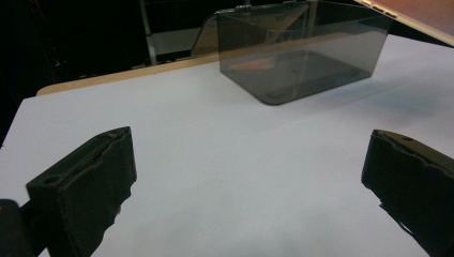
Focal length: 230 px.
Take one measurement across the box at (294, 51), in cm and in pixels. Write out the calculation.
Physical span ≈ 25.4 cm
Edges: (220, 57), (382, 45)
Span in the image = √((382 - 220)² + (57 - 45)²) = 162 px
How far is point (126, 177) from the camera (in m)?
0.085
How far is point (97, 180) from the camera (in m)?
0.068
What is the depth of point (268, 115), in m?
0.303
